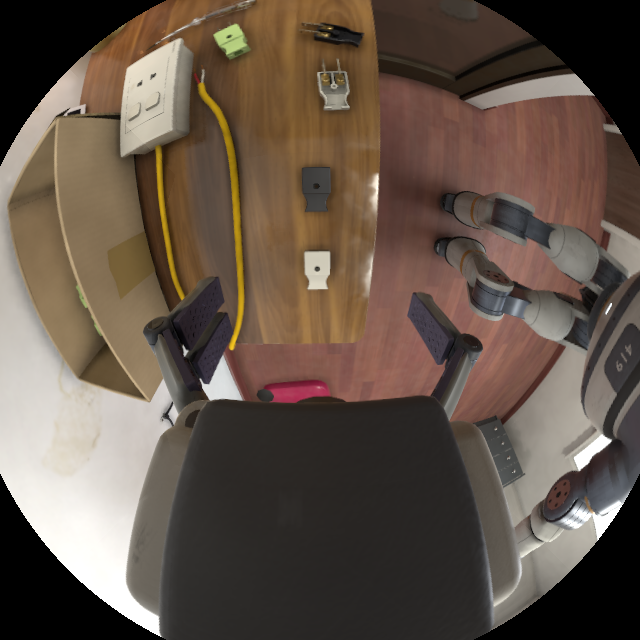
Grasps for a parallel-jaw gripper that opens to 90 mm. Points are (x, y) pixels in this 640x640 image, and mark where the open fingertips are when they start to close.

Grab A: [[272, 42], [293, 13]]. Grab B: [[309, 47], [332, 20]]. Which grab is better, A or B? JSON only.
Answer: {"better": "B", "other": "misses"}

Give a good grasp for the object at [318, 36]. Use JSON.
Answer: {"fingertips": [[322, 49], [337, 22]]}

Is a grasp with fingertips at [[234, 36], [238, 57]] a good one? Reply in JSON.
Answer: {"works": false, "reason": "finger_hits_object"}

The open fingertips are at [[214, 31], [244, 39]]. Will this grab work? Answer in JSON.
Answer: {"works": false, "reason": "finger_hits_object"}

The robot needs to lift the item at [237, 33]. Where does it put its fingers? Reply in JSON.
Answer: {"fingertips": [[212, 55], [257, 34]]}

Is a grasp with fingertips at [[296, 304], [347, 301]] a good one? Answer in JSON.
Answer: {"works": false, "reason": "misses"}

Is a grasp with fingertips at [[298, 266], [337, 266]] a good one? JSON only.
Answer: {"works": true}

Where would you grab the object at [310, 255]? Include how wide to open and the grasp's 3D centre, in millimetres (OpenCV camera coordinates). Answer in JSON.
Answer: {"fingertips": [[295, 270], [340, 270]], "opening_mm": 46, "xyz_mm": [-2, -50, 212]}

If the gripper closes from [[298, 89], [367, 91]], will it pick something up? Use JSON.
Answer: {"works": true}

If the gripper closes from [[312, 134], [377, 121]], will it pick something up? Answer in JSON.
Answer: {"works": false, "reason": "misses"}

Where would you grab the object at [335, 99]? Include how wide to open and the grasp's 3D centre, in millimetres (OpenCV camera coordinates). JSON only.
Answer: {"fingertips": [[305, 90], [360, 89]], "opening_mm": 48, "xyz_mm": [12, -200, 107]}

